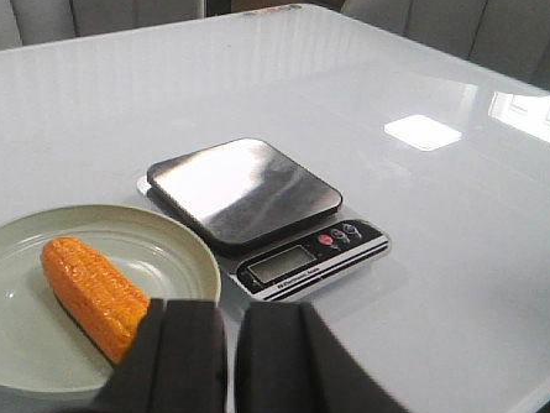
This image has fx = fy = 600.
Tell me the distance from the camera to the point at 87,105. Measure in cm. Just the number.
74.1

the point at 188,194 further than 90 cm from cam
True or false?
False.

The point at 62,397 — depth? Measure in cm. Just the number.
35.8

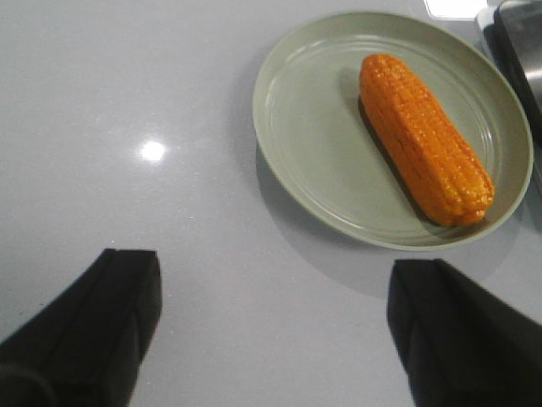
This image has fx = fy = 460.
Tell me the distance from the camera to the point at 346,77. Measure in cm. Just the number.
35.2

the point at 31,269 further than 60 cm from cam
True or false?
False.

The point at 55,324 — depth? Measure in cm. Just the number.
8.4

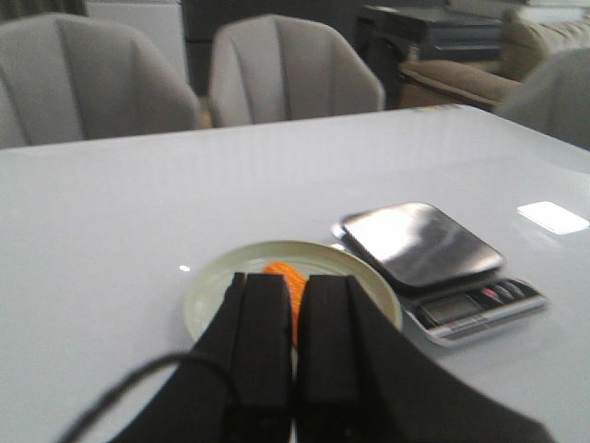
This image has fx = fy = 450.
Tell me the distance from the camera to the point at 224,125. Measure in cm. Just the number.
113.2

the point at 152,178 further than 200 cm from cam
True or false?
False.

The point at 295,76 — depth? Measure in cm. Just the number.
127.4

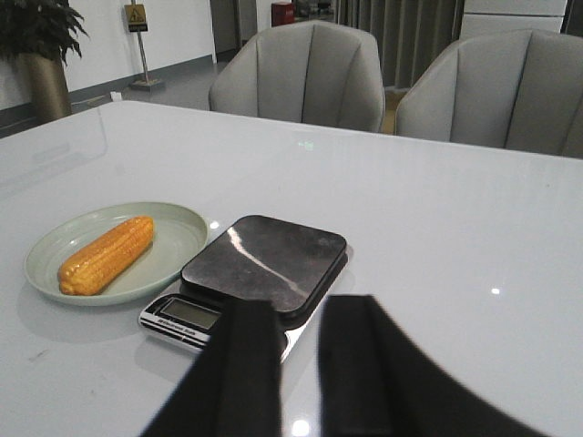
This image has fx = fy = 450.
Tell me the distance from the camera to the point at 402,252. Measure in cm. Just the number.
53.7

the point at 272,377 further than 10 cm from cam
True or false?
False.

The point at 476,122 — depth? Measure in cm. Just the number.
109.1

